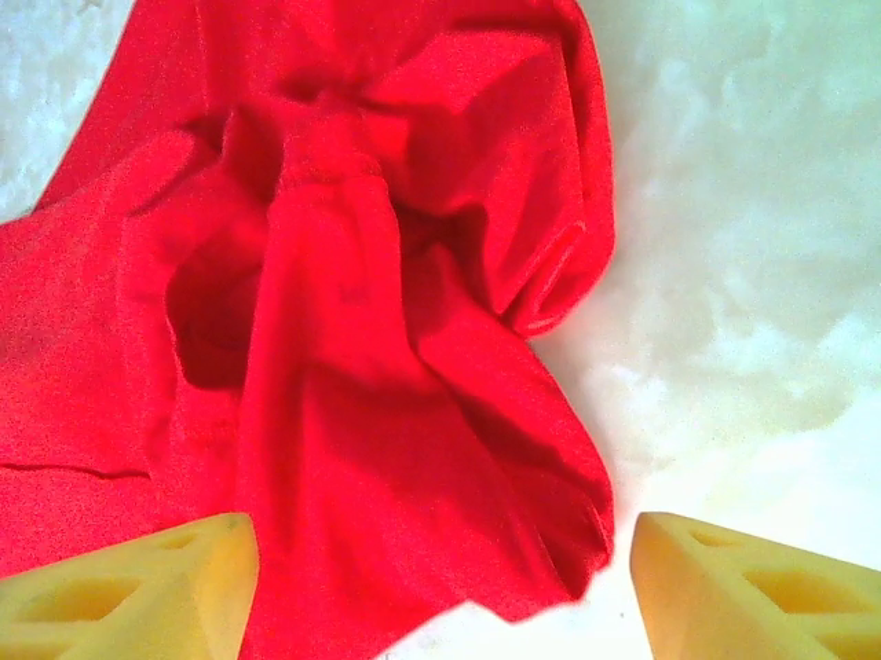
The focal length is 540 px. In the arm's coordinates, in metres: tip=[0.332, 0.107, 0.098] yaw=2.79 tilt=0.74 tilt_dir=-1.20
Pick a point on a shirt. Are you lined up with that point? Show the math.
Shirt: pixel (453, 509)
Going straight down, the gripper lands at: (571, 475)
Offset right in the image ≈ -0.025 m
Offset up in the image ≈ -0.007 m
Image right, in the arm's axes = (cos(yaw), sin(yaw)) = (cos(2.79), sin(2.79)) = (-0.939, 0.344)
Image up, in the arm's axes = (-sin(yaw), cos(yaw)) = (-0.344, -0.939)
Move = offset right * image right + offset up * image up = -0.025 * (-0.939, 0.344) + (-0.007) * (-0.344, -0.939) = (0.026, -0.002) m
Target = tip + move = (0.332, 0.107) + (0.026, -0.002) = (0.358, 0.105) m
Length of the move = sqrt(0.026^2 + (-0.002)^2) = 0.026 m
Lined up (within 0.02 m)? 0.026 >= 0.02, so no
